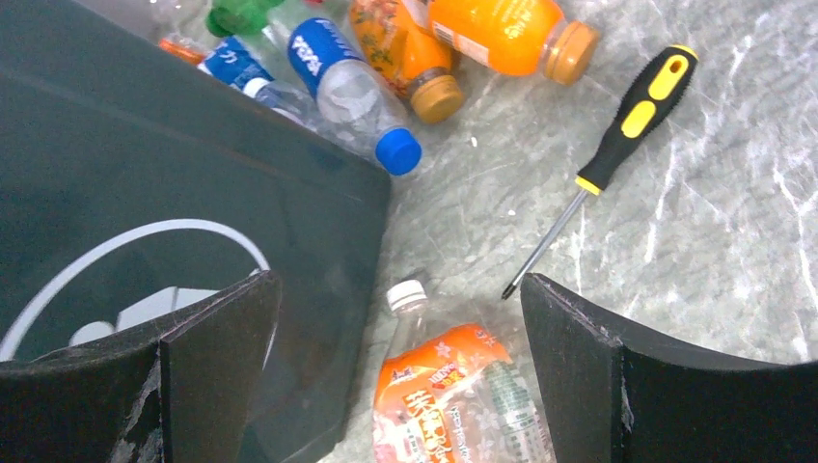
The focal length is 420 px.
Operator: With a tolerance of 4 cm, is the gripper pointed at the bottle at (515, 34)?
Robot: No
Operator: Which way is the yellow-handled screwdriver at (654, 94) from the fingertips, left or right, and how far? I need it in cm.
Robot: Right by 15.2 cm
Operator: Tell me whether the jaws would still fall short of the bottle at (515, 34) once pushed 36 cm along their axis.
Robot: No
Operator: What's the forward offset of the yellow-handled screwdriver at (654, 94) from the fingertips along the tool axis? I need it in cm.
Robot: 14.8 cm
